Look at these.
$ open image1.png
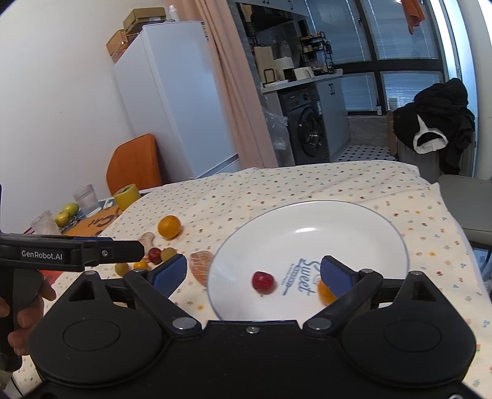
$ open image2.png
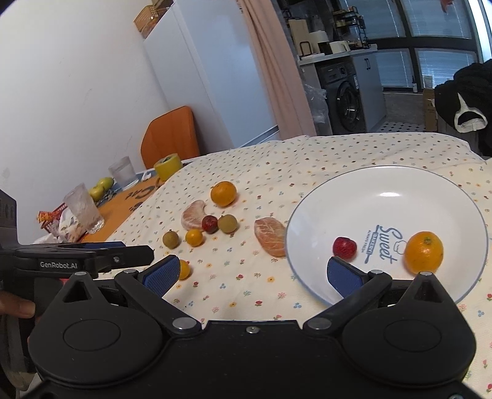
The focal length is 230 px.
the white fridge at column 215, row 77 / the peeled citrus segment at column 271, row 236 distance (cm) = 97.2
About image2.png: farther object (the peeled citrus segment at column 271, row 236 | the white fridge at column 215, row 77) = white fridge
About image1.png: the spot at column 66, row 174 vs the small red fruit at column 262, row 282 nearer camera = small red fruit at column 262, row 282
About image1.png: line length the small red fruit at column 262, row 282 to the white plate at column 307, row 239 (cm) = 9.0
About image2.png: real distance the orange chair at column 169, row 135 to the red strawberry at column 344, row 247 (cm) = 127.7
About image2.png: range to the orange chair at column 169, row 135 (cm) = 125.1
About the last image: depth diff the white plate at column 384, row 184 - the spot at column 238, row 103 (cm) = -82.9
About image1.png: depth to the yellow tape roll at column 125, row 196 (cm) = 60.1
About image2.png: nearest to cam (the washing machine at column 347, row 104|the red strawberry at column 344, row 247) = red strawberry
